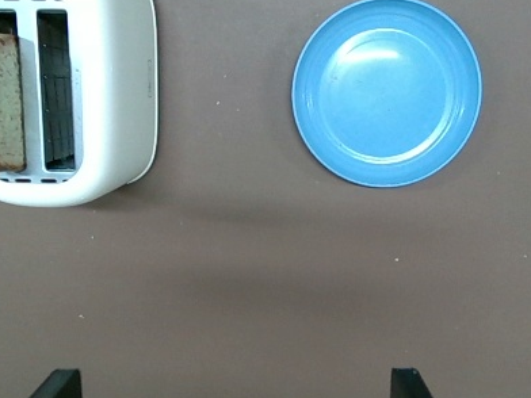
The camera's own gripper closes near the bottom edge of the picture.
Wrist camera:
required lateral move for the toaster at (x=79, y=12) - Left.
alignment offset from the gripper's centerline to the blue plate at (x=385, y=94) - Right 13.2 centimetres; up 12.1 centimetres.
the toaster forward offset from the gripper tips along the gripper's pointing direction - 26.2 centimetres.
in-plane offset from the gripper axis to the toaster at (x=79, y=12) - Left 14.1 centimetres; up 17.3 centimetres.
